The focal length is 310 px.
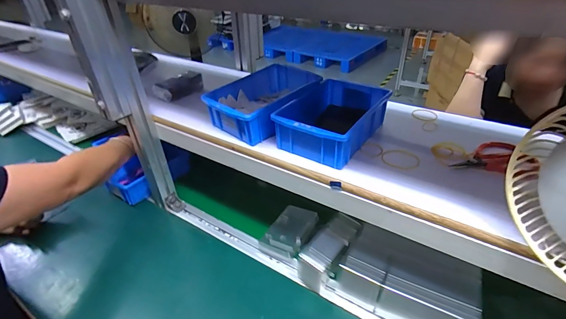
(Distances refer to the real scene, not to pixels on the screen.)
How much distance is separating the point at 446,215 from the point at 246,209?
772 millimetres

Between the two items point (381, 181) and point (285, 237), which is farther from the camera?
point (285, 237)

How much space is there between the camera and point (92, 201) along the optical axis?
2.512 feet

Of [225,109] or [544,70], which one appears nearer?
[225,109]

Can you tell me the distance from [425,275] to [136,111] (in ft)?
1.960

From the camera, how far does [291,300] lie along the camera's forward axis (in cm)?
55.1

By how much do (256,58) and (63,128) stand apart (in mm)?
727

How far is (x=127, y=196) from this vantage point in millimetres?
743

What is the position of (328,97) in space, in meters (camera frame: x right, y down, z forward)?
(0.091, -0.124, 0.622)

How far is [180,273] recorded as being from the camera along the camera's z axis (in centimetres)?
62.2

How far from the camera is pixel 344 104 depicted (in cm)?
61.5

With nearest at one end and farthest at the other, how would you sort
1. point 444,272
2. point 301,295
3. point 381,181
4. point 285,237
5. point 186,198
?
point 381,181
point 444,272
point 301,295
point 285,237
point 186,198

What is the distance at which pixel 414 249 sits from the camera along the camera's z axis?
54.5 cm

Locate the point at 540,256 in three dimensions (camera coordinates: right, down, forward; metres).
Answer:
(0.268, 0.101, 0.325)

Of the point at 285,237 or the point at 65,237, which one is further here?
the point at 65,237

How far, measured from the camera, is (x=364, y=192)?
0.437 m

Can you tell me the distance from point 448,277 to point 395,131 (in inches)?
10.07

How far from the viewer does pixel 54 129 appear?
110.1 cm

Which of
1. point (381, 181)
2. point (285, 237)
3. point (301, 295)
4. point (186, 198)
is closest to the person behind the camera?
point (381, 181)

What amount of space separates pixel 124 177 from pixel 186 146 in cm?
24.8

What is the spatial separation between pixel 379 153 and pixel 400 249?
0.182 m

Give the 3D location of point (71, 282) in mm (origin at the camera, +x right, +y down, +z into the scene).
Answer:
(-401, 233, 590)

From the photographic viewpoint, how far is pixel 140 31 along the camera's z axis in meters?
1.486
